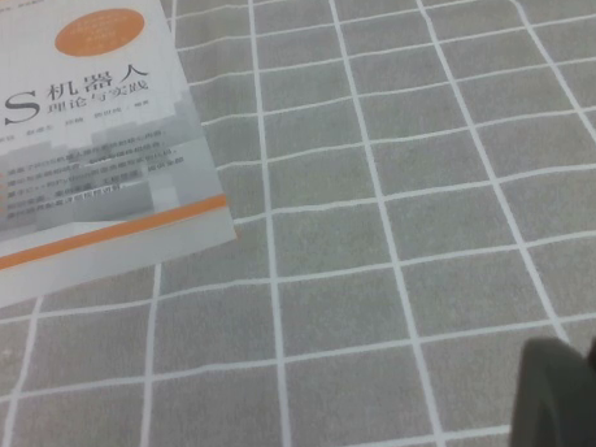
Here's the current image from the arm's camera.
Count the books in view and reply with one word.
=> One
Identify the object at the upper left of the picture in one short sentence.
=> It is a book with Chinese text on its cover.
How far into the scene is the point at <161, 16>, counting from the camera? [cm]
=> 42 cm.
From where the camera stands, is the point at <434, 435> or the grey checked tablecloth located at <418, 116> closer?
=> The point at <434, 435>.
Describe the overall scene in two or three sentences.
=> A grey surface with a grid of white lines fills most of the view. A mostly white book with Chinese text and orange accents on its cover lies at the upper left, partly cut off by the frame. A dark object, probably part of the gripper, pokes in at the lower right corner.
